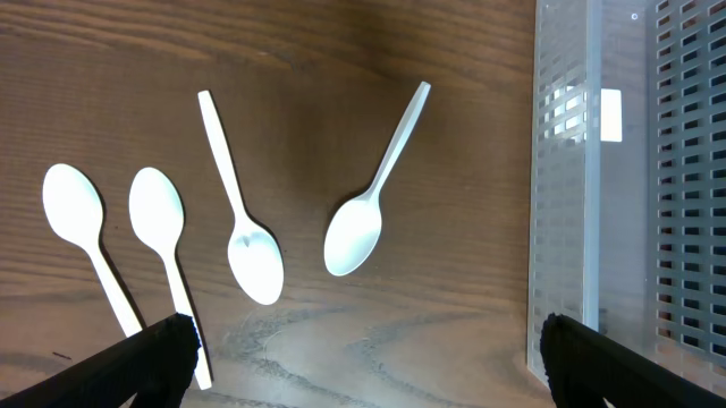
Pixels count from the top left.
To get my fingers lined up with the white plastic spoon seen at (72, 200), which way and how far do I move sideways? I need it in metres. Reply in plain English.
Best guess: 0.217 meters to the left.
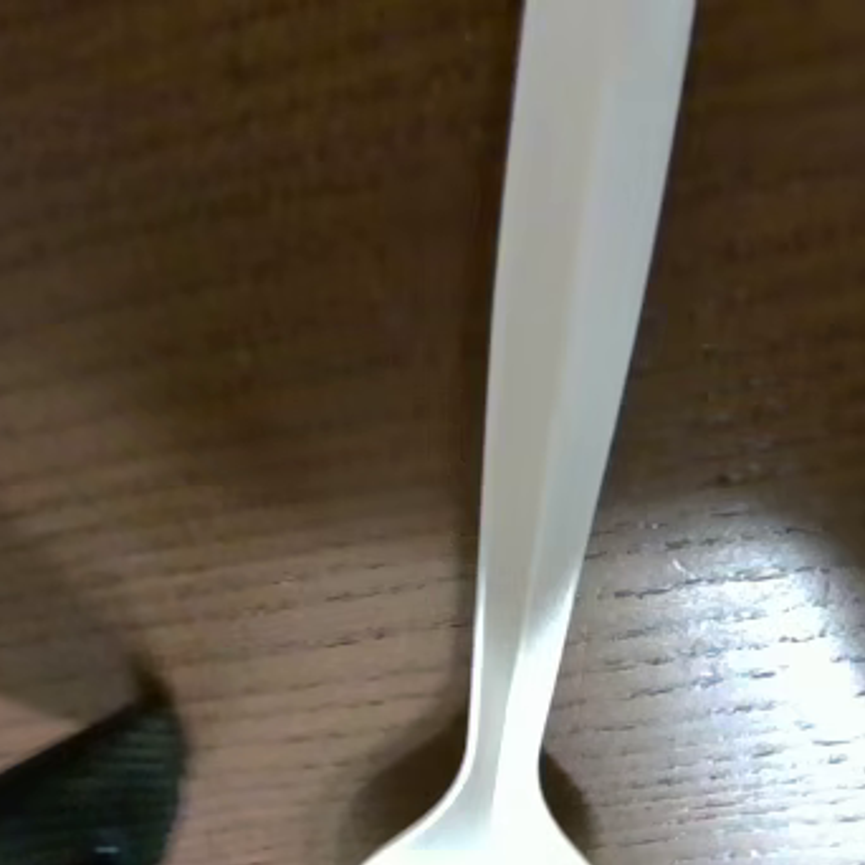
To get my fingers lined up with the white spoon seen at (486, 856), which way and how far do I move sideways? I need it in metres. Reply in plain English.
Best guess: 0.007 meters to the left.
